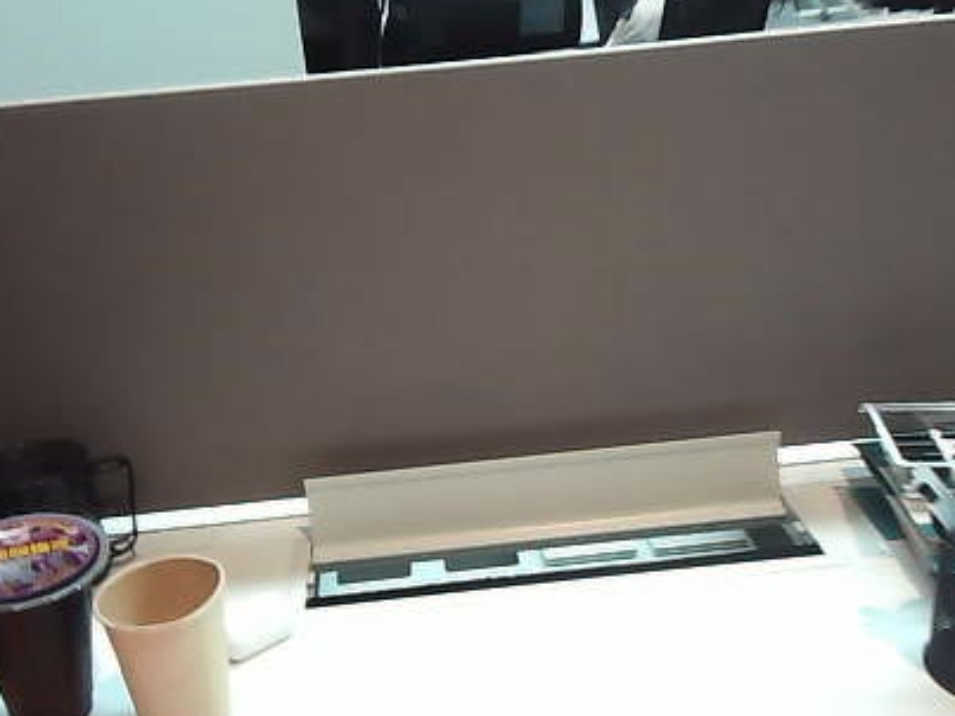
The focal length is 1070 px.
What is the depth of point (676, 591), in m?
0.734
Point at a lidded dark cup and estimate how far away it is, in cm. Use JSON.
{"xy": [29, 619], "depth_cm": 59.2}
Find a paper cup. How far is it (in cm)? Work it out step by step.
Position in the image: (167, 648)
Edges: (114, 654), (227, 649)
Apparent size = sqrt((227 - 114)^2 + (654 - 649)^2) = 113 px
Physical size ≈ 6.2 cm
Depth = focal length * physical size / apparent size = 1070 * 6.2 / 113 = 58.7 cm
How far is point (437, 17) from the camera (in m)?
3.330
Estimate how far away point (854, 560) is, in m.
0.753
